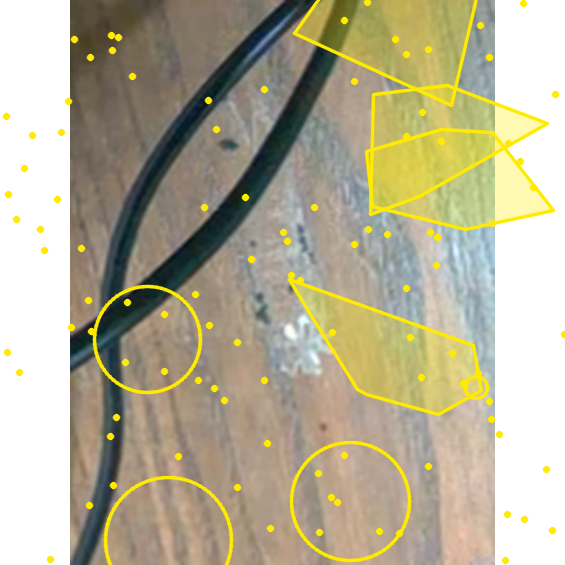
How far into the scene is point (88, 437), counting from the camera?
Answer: 24.0cm
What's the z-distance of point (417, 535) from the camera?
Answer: 24.7cm
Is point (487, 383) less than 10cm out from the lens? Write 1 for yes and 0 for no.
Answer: 0
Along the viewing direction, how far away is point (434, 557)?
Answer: 24.8cm
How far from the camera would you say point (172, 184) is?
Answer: 22.3cm
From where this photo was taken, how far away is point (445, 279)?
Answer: 22.9cm
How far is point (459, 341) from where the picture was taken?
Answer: 23.3cm
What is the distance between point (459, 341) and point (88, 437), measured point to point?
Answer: 9.6cm
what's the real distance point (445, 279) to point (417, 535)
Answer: 6.6cm
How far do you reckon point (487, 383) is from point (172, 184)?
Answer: 9.1cm
